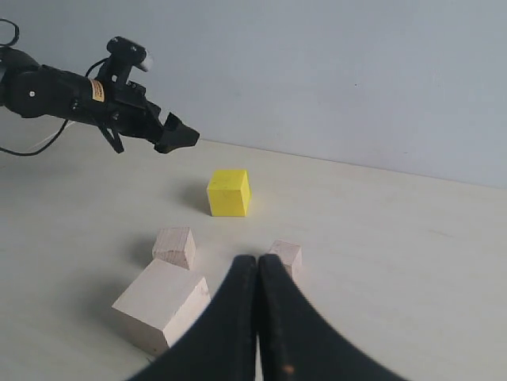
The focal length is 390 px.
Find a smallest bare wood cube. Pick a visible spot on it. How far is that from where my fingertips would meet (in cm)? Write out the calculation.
Where the fingertips would meet: pixel (257, 284), depth ≈ 12.0 cm
Smallest bare wood cube: pixel (175, 245), depth ≈ 55.7 cm
Forward = object depth - fingertip depth = 55.7 - 12.0 = 43.7 cm
Right of the fingertips ≈ -11.1 cm
Down from the fingertips ≈ 6.8 cm
Total distance = √(forward² + right² + down²) = √(43.7² + (-11.1)² + 6.8²) = 45.6 cm
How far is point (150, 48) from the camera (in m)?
0.799
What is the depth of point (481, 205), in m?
0.629
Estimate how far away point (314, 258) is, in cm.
58.0
